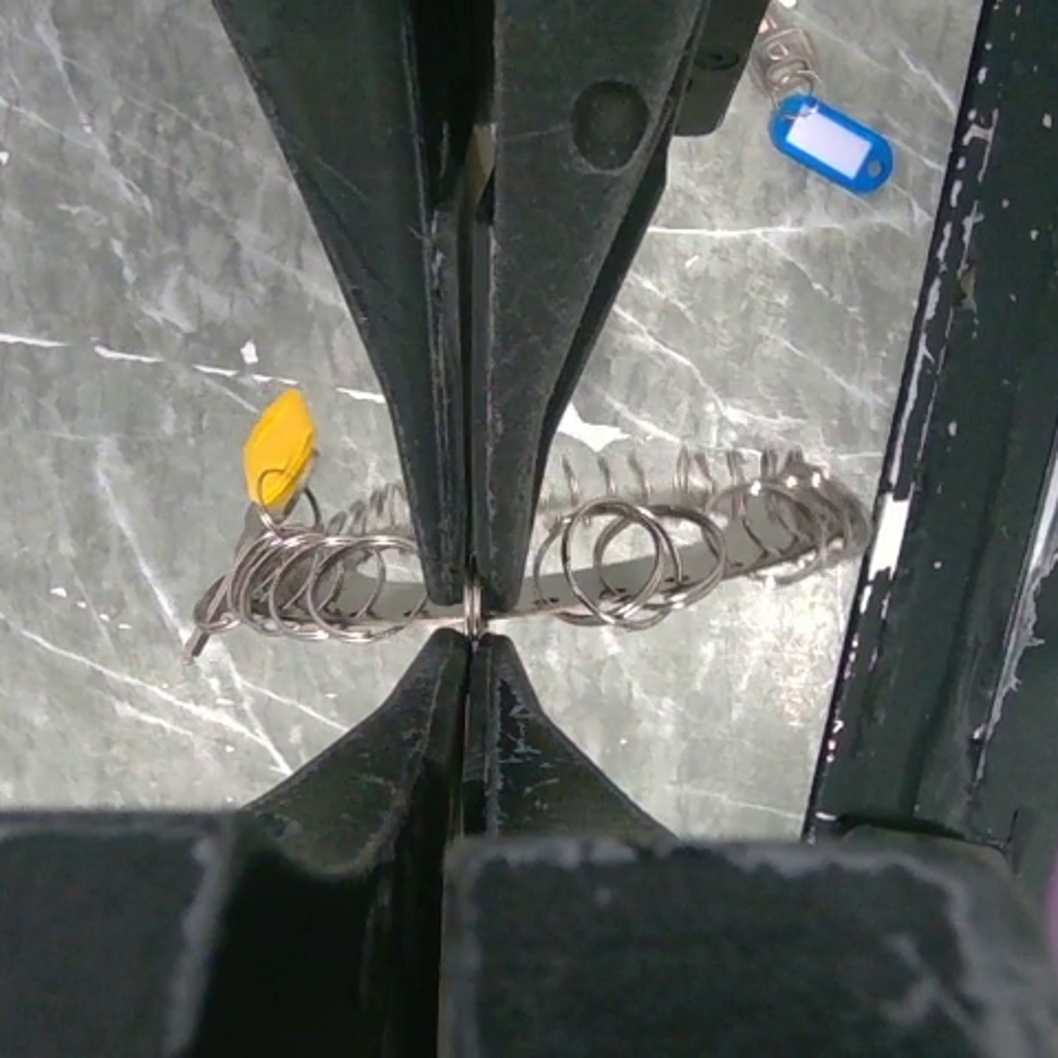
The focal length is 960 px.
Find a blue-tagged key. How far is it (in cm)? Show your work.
Pixel: (825, 142)
Endpoints: (774, 111), (889, 175)
Apparent size = √((889 − 774)² + (175 − 111)²) = 132 px
Physical size ≈ 5.0 cm
Distance = focal length × physical size / apparent size = 960 × 5.0 / 132 = 36.4 cm
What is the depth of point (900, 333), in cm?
36.8
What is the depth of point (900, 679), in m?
0.387
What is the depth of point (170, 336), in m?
0.378
